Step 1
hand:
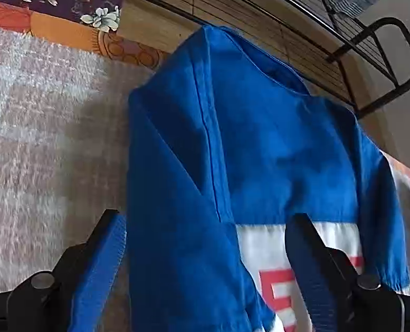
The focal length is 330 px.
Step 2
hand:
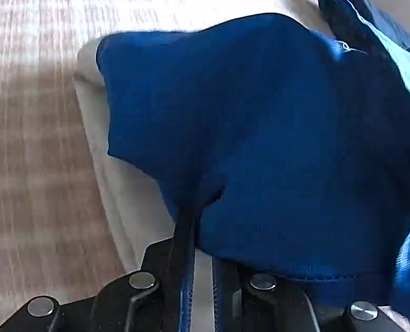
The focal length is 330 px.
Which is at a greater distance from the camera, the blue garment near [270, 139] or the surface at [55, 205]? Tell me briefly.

The surface at [55, 205], by depth.

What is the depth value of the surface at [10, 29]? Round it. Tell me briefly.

Maybe 0.25 meters.

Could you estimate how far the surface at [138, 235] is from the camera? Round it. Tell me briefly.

Around 0.19 meters.

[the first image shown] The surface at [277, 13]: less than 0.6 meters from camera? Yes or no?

No

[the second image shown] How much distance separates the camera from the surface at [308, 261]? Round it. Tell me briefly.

0.09 meters.

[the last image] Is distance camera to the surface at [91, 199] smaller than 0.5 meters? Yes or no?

Yes

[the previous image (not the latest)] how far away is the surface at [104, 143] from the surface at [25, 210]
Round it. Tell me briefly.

Approximately 0.06 meters.

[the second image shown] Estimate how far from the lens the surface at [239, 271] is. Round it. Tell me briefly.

It's about 0.09 meters away.

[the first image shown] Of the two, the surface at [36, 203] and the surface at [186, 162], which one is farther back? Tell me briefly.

The surface at [186, 162] sits farther back.

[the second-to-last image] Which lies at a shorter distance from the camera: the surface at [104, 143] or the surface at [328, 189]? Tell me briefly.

The surface at [104, 143] is nearer.

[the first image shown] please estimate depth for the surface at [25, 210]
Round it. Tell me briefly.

Somewhere near 0.15 meters.

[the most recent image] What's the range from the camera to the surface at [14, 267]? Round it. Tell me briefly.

It's about 0.18 meters away.

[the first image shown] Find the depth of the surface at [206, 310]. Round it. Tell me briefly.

It's 0.14 meters away.

